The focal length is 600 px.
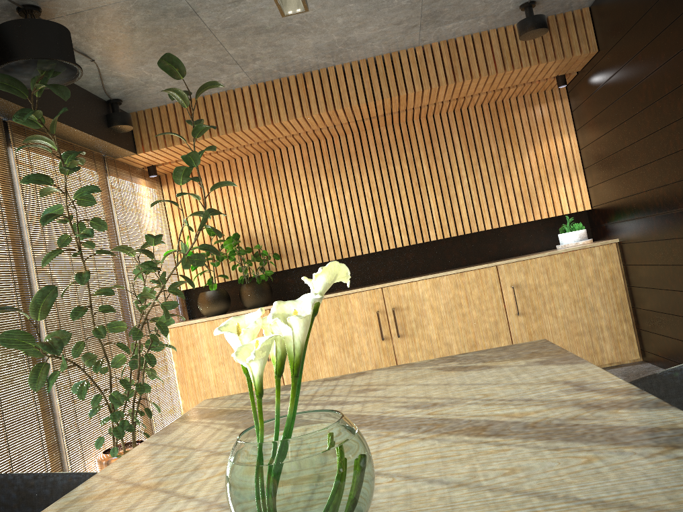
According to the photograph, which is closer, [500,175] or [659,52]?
[659,52]

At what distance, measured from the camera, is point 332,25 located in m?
4.94

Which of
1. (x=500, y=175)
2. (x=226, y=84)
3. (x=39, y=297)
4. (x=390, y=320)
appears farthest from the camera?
(x=500, y=175)

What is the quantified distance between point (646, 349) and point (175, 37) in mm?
5232

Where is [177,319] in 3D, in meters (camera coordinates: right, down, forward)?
(-1.91, 0.74, 6.94)

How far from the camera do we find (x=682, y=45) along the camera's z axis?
4.17 m

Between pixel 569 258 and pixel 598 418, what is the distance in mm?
4848

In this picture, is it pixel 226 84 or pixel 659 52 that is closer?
pixel 659 52

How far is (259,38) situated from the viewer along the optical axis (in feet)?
16.1

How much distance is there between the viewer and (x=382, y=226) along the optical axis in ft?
22.8

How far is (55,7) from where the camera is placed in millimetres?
3843

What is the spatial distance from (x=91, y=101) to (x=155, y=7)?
5.32ft

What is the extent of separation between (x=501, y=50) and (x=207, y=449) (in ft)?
16.2

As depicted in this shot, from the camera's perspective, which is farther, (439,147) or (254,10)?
(439,147)

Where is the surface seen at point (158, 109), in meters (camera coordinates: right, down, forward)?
(-1.87, -1.50, 6.09)

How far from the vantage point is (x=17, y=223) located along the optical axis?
4345mm

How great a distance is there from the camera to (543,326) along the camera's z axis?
6.17 m

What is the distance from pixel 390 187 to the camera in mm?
6952

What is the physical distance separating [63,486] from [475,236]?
5.46 m

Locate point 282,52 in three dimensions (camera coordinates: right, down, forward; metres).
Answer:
(-0.52, -1.81, 5.29)

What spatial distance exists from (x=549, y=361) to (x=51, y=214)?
128 inches

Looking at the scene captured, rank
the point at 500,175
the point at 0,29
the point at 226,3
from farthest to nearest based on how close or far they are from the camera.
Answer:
the point at 500,175, the point at 226,3, the point at 0,29

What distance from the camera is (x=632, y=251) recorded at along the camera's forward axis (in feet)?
19.0
